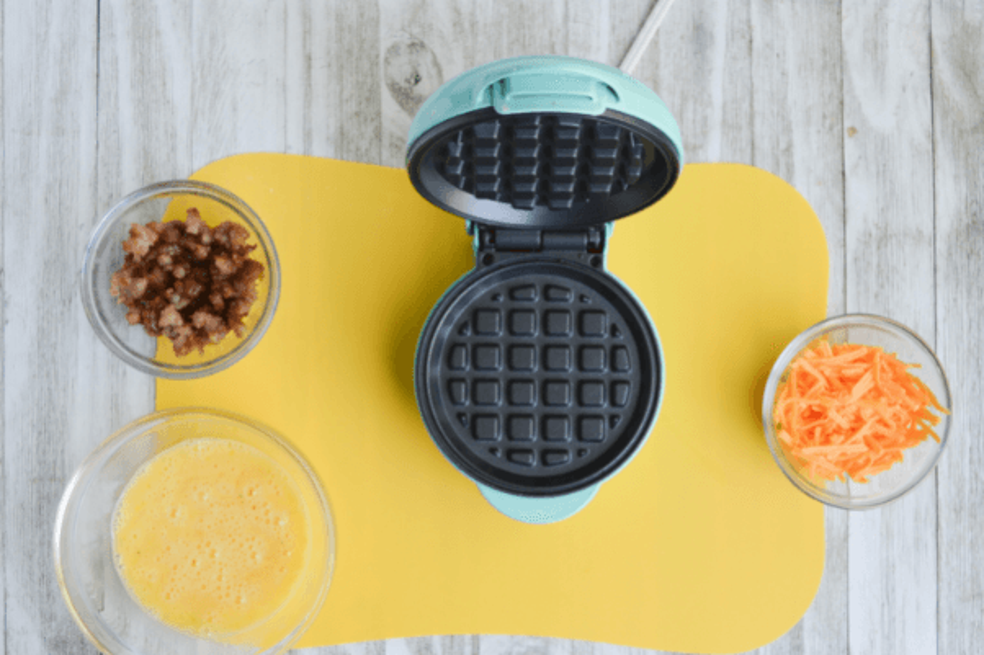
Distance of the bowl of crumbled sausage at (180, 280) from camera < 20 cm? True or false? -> false
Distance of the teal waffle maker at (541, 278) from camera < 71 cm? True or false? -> true
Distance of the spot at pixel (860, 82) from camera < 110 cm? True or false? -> true
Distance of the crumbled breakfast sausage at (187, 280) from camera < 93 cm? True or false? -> true
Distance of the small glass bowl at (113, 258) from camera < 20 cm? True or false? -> false
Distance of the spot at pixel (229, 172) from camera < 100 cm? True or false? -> true
